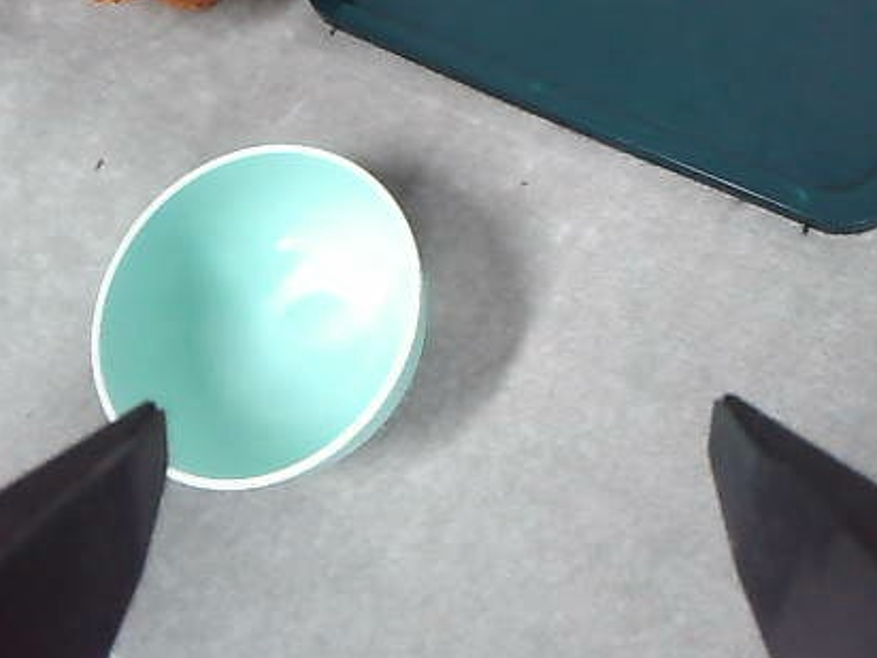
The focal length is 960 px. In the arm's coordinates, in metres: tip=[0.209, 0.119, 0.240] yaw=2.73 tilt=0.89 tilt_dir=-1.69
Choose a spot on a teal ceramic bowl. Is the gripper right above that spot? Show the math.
Teal ceramic bowl: pixel (262, 309)
Going straight down, the gripper lands at: (654, 585)
Gap right in the picture ≈ -0.142 m
Gap up in the picture ≈ 0.102 m
Picture right, in the arm's axes = (cos(yaw), sin(yaw)) = (cos(2.73), sin(2.73)) = (-0.916, 0.400)
Picture up, in the arm's axes = (-sin(yaw), cos(yaw)) = (-0.400, -0.916)
Move = gap right × picture right + gap up × picture up = -0.142 × (-0.916, 0.400) + 0.102 × (-0.400, -0.916) = (0.089, -0.150) m
New position = tip + move = (0.209, 0.119) + (0.089, -0.150) = (0.298, -0.031) m
Length of the move = √(0.089² + (-0.150)²) = 0.174 m
Lined up (within 0.02 m)? 0.174 ≥ 0.02, so no
